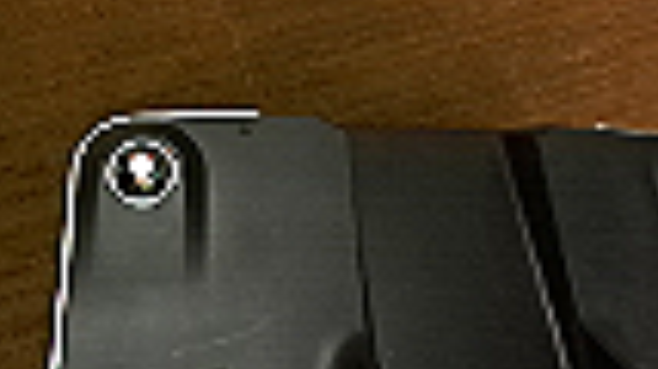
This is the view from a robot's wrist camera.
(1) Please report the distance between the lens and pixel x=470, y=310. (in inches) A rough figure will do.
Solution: About 20 inches.
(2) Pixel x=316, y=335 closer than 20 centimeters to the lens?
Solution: No.
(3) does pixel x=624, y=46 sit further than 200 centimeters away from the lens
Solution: No.
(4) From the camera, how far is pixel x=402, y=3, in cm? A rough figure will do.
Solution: Estimated at 84 centimeters.
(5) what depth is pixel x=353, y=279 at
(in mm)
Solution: Close to 447 millimeters.
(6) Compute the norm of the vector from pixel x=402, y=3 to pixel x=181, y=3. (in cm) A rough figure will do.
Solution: About 33 centimeters, straight-line.
